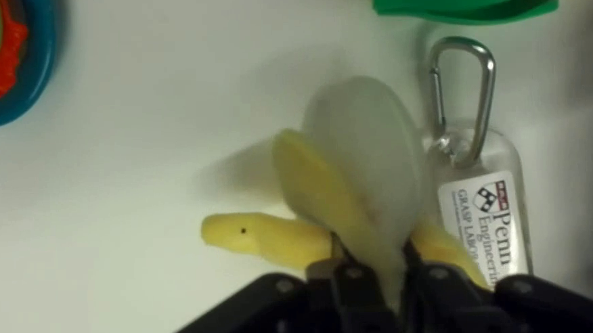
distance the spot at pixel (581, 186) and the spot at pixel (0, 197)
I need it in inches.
9.9 inches
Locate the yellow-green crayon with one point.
This photo doesn't show any yellow-green crayon.
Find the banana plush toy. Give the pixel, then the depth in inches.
(343, 207), 5.8 inches
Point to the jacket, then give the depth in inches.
I don't see the jacket anywhere in the frame.
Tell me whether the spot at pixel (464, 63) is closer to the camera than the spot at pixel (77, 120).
Yes
